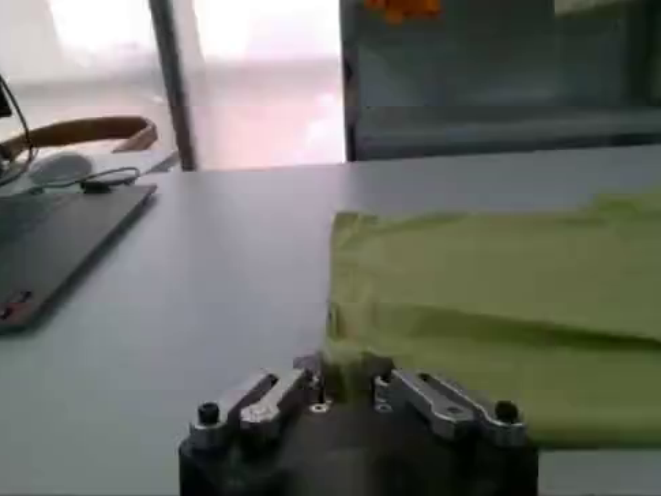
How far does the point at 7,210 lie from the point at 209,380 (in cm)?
46.9

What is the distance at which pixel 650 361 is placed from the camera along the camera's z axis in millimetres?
255

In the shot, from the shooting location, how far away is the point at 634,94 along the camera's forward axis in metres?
1.493

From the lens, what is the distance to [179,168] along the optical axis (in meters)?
1.867

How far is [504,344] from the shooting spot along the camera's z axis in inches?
10.91

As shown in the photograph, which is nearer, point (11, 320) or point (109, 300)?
point (11, 320)

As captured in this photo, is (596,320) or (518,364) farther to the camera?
(596,320)

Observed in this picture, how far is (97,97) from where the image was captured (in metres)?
1.841

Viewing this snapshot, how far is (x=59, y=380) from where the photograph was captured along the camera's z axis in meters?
0.270

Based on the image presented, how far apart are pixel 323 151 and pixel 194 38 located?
661 mm

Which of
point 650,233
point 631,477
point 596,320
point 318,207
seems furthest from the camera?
point 318,207

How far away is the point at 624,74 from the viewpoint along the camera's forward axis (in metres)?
1.510

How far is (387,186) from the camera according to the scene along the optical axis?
0.600 metres

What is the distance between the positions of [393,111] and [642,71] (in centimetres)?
79.6

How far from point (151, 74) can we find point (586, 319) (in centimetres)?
189.1

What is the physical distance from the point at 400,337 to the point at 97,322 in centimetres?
22.4

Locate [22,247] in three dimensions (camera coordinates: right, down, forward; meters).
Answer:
(-0.313, -0.001, 0.444)

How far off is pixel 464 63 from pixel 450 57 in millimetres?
50

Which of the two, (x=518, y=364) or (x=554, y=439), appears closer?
(x=554, y=439)

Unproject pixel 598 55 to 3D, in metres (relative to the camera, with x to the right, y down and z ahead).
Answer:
(0.877, -0.630, 1.494)

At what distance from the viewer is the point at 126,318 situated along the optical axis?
1.090ft

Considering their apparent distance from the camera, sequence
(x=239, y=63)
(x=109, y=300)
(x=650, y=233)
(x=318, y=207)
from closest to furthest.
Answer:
1. (x=109, y=300)
2. (x=650, y=233)
3. (x=318, y=207)
4. (x=239, y=63)

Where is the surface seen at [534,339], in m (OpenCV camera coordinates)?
(0.125, 0.056, 0.277)
